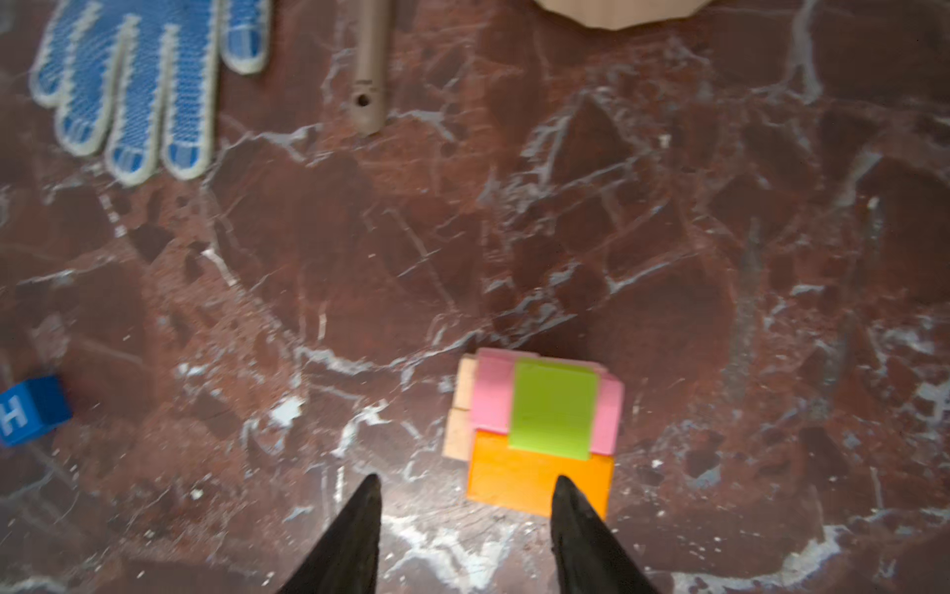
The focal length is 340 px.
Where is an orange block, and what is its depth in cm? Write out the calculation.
Location: (512, 477)
Opposite edges: (470, 464), (608, 492)
Size in the image = sqrt((608 - 470)**2 + (492 - 464)**2) = 141 px
Physical size ~ 5.8 cm
Depth = focal length * physical size / size in the image = 340 * 5.8 / 141 = 14.0 cm
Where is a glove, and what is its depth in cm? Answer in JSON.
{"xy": [123, 71], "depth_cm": 20.0}
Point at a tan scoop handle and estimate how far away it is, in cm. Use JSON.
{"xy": [367, 100], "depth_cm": 18.5}
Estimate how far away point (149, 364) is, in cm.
20.8
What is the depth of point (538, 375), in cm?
12.3
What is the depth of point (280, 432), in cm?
19.9
